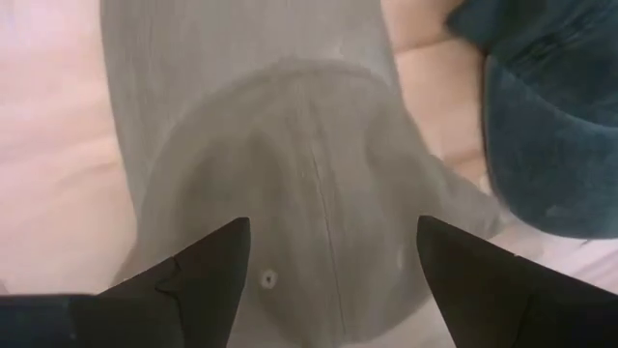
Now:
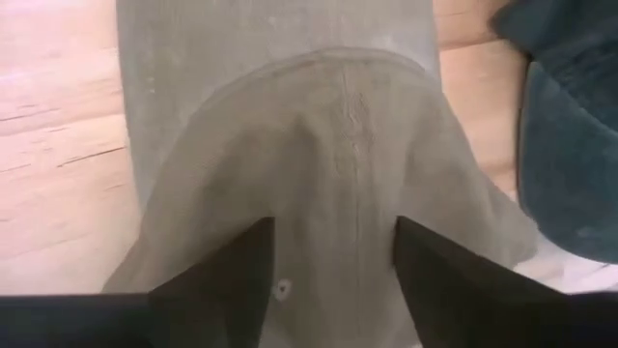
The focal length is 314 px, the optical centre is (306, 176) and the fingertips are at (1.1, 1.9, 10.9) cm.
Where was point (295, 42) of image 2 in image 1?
[253, 61]
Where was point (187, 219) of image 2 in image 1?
[173, 218]
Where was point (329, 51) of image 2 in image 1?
[283, 66]
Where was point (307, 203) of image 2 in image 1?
[276, 201]
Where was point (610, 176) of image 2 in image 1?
[571, 156]
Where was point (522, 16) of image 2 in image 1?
[470, 14]
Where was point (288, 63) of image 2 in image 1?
[247, 80]
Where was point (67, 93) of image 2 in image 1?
[65, 120]
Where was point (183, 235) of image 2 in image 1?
[171, 231]
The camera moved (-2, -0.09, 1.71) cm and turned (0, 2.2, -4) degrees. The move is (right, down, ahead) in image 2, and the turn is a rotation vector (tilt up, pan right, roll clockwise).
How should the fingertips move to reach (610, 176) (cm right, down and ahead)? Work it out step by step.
Same point in image 1: (571, 156)
Lens distortion: small
With the camera's turn undone = (571, 156) rotated by (0, -2.2, 4) degrees = (552, 174)
Parallax in x = 552 - 610 = -58 px
Pixels from centre = 552 - 306 = 246 px
Depth = (focal length * move right - pixels from centre * move ahead) / parallax = (314 * (-2) - 246 * 1.71) / (-58) = (-628 - 420.66) / (-58) = -1048.66 / (-58) = 18.1 cm
Right of the camera: about 17.8 cm
Down from the camera: about 0.0 cm
From the fingertips = (right, down, depth) - fingertips = (17.8, 0.0, 18.1) - (1.1, 1.9, 10.9) = (16.7, -1.9, 7.2) cm
Between the fingers? no
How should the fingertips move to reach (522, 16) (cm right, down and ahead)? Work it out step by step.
Same point in image 1: (470, 14)
Lens distortion: small
With the camera's turn undone = (470, 14) rotated by (0, -2.2, 4) degrees = (466, 28)
Parallax in x = 466 - 522 = -56 px
Pixels from centre = 466 - 306 = 160 px
Depth = (focal length * move right - pixels from centre * move ahead) / parallax = (314 * (-2) - 160 * 1.71) / (-56) = (-628 - 273.6) / (-56) = -901.6 / (-56) = 16.1 cm
Right of the camera: about 11.3 cm
Down from the camera: about -8.3 cm
From the fingertips = (right, down, depth) - fingertips = (11.3, -8.3, 16.1) - (1.1, 1.9, 10.9) = (10.2, -10.2, 5.2) cm
Between the fingers? no
